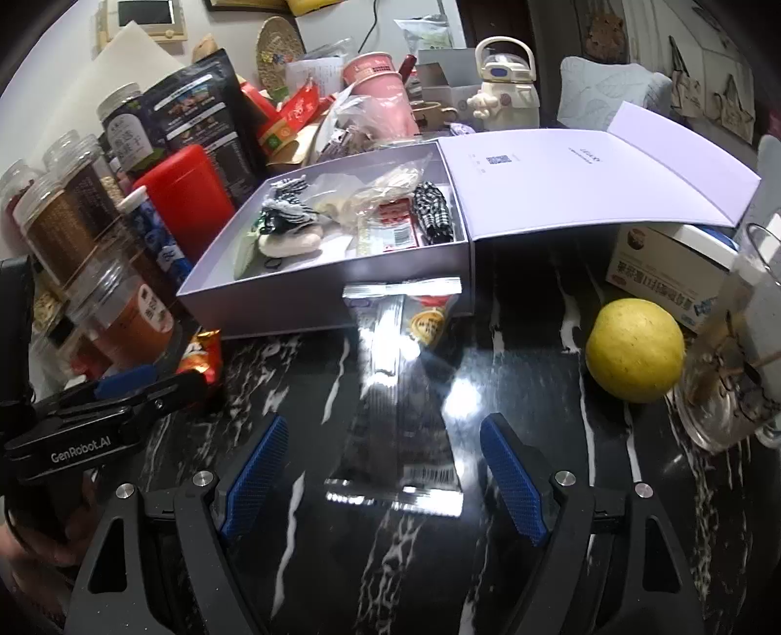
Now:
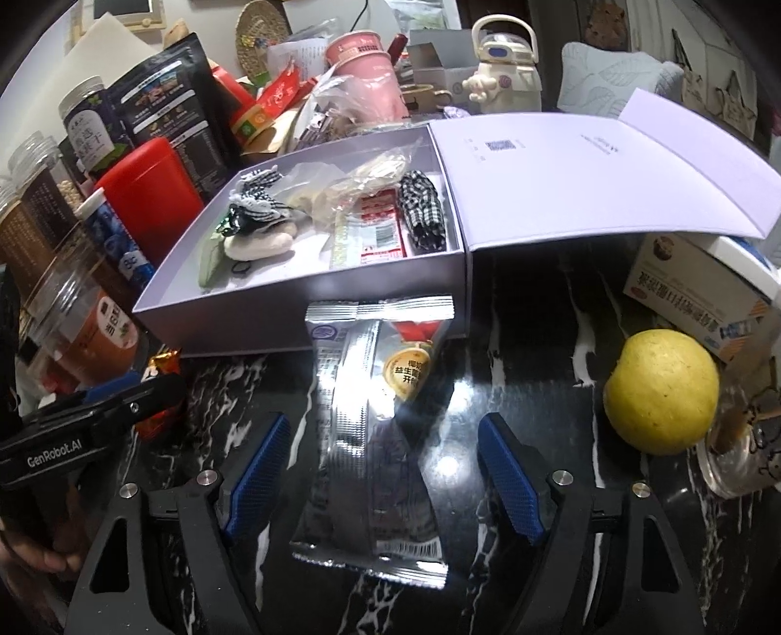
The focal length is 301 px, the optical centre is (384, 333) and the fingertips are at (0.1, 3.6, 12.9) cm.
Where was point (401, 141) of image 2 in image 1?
[414, 156]
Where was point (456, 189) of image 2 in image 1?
[462, 197]
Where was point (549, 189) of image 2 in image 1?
[537, 194]
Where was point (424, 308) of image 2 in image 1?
[438, 285]
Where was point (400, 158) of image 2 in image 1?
[414, 171]
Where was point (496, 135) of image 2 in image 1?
[495, 151]
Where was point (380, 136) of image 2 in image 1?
[395, 151]
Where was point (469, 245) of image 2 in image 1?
[472, 237]
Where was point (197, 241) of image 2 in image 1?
[232, 239]
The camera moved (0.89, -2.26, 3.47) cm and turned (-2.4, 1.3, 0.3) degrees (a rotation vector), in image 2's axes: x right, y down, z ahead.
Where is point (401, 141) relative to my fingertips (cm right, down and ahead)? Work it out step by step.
In image 1: (414, 156)
Lens distortion: too large to triangulate
Estimated depth ≈ 26.1 cm
Right of the camera ≈ 1.7 cm
Down from the camera ≈ -19.5 cm
From the fingertips = (right, down, depth) - fingertips = (1.7, -19.5, 26.1) - (0.1, 3.6, 12.9) = (1.6, -23.1, 13.2) cm
Between the fingers? no
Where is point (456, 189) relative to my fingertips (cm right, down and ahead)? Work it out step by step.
In image 1: (462, 197)
Lens distortion: too large to triangulate
Estimated depth ≈ 14.5 cm
Right of the camera ≈ 3.9 cm
Down from the camera ≈ -7.7 cm
From the fingertips = (right, down, depth) - fingertips = (3.9, -7.7, 14.5) - (0.1, 3.6, 12.9) = (3.8, -11.3, 1.6) cm
Between the fingers? no
